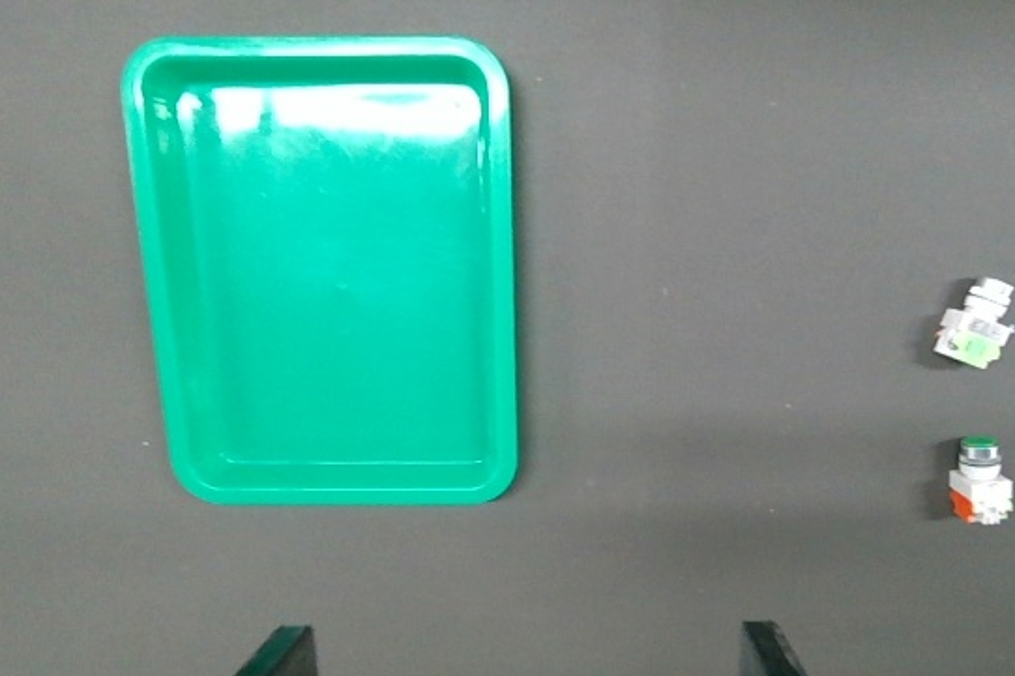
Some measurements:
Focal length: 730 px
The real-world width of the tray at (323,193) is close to 264 mm.
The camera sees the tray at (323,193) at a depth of 529 mm.
